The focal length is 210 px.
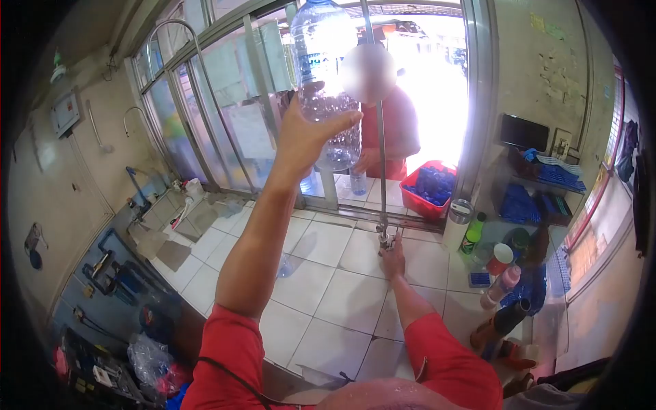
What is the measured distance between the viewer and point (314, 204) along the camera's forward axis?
39.92 inches

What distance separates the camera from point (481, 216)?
0.541 m

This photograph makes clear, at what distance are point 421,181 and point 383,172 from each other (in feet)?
1.563

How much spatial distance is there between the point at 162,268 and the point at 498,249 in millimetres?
1494

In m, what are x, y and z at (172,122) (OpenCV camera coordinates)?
(-1.217, -0.622, 1.207)

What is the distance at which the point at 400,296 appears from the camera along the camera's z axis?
0.535m

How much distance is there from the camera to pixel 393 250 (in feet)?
2.182

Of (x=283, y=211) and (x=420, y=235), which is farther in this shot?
(x=420, y=235)

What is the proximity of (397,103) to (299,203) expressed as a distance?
69.3 cm

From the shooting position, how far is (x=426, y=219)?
81.1 centimetres

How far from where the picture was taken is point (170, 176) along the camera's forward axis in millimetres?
1422

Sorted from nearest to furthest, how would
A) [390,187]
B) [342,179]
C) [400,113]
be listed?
[400,113] < [390,187] < [342,179]

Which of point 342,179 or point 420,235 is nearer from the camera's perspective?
point 420,235

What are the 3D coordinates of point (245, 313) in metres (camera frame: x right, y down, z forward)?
(-0.122, 0.162, 0.258)

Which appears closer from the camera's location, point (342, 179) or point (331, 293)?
point (331, 293)

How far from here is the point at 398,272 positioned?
0.618 m

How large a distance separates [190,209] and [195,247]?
421mm

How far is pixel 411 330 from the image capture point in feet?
1.228

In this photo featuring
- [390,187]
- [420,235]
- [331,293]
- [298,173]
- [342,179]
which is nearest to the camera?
[298,173]

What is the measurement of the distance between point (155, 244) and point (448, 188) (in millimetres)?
1721

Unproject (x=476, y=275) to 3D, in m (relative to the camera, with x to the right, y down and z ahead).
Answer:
(0.511, 0.256, 0.563)

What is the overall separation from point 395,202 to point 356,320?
1.818 ft

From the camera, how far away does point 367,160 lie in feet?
2.852
